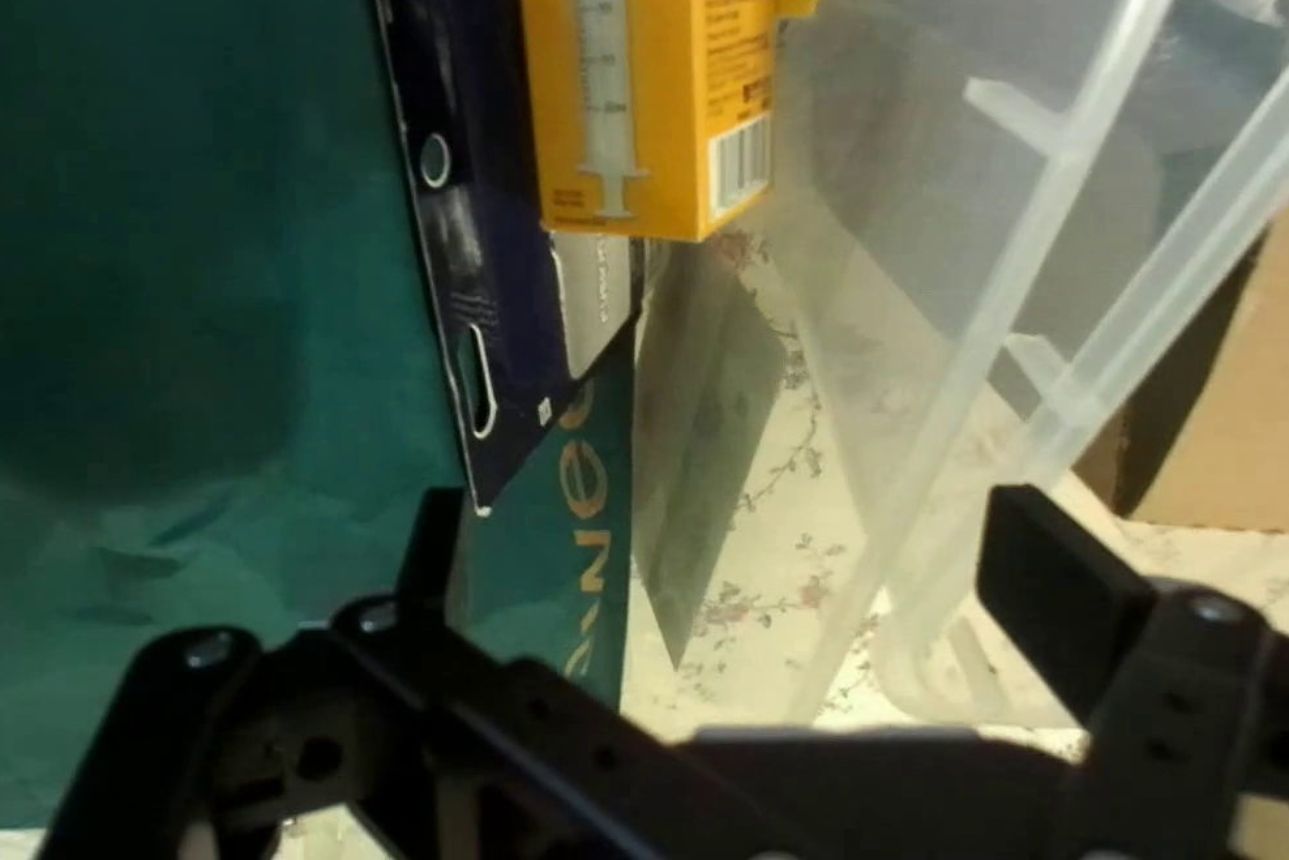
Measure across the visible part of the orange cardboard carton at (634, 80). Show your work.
Actual span ≈ 5.8 cm
Edge pixels: (529, 80), (771, 80)
Span in pixels = 771 − 529 = 242 px
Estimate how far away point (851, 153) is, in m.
0.241
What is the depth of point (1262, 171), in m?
0.167
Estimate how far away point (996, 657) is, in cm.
28.1
